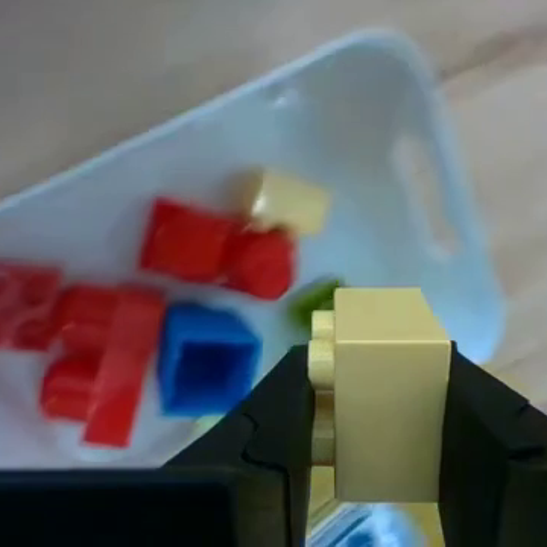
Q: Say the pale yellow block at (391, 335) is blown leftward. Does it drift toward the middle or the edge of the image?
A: the middle
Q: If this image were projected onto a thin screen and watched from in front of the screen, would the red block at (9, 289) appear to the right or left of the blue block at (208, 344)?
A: left
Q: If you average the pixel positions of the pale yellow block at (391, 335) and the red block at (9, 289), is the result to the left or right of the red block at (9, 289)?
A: right
